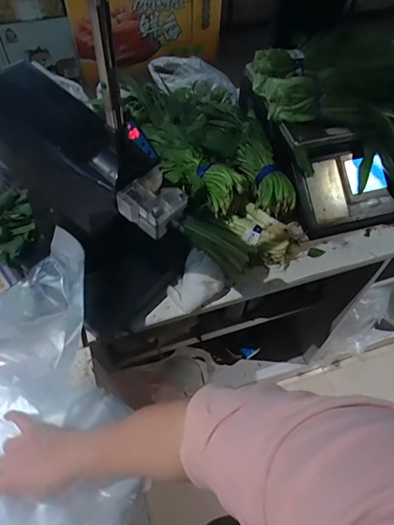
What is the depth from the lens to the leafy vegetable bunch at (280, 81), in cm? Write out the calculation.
Edge pixels: (280, 48), (280, 122)
True span parallel to the image plane ≈ 14.5 cm
Apparent span = 122 - 48 = 74 px
Focal length ≈ 400 px
Distance = focal length * true span / apparent span = 400 * 14.5 / 74 = 78.4 cm
